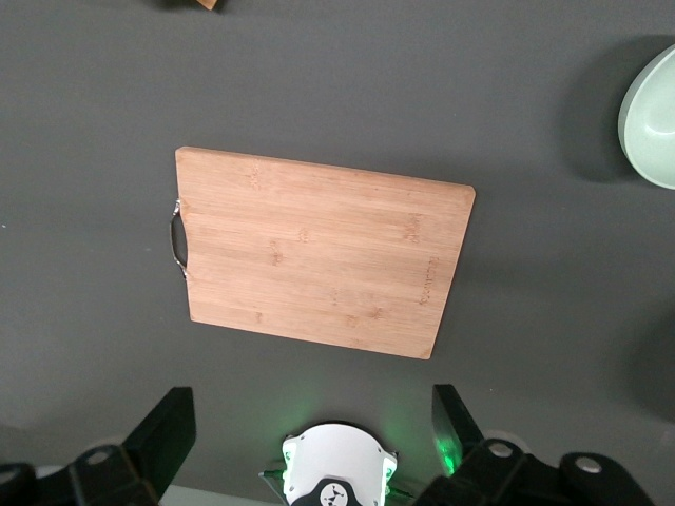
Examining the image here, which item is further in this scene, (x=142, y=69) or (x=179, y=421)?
(x=142, y=69)

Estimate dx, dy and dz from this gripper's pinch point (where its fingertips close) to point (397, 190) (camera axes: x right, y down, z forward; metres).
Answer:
(0.071, -0.135, 0.278)

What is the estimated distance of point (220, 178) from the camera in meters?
0.460

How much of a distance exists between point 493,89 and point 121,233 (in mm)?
470

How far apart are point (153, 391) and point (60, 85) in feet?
1.509

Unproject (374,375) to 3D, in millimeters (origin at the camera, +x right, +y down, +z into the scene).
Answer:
(49, 170, 585)

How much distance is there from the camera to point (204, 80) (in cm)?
42.5

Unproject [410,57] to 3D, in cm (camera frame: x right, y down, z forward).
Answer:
(6.8, -19.3, 39.2)

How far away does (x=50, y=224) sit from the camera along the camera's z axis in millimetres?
532

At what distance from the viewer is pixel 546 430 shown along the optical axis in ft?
1.952

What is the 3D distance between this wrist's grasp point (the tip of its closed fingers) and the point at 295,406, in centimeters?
50.3

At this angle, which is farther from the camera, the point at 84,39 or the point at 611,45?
the point at 84,39

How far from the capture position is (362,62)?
0.400 meters

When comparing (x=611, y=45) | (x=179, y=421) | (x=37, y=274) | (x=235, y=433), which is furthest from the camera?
(x=235, y=433)

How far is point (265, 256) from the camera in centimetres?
50.1

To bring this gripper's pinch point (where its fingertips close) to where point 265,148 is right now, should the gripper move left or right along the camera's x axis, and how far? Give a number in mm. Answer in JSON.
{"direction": "left", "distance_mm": 73}

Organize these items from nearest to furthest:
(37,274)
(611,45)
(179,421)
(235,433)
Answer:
(179,421) → (611,45) → (37,274) → (235,433)

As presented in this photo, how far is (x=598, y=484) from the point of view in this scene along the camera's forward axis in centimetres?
9.0

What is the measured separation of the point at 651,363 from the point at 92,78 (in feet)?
2.458

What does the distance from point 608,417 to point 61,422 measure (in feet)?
2.934

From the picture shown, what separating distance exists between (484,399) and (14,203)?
68.6 cm

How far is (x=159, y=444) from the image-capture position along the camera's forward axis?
0.401 feet

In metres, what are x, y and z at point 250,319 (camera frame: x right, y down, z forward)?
(-0.122, 0.084, 0.552)

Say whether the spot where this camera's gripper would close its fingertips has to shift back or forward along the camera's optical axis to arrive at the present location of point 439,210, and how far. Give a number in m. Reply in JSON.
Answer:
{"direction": "forward", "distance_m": 0.282}

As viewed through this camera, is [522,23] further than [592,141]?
No

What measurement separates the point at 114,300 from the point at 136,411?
22.8cm

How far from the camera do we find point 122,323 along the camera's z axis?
23.52 inches
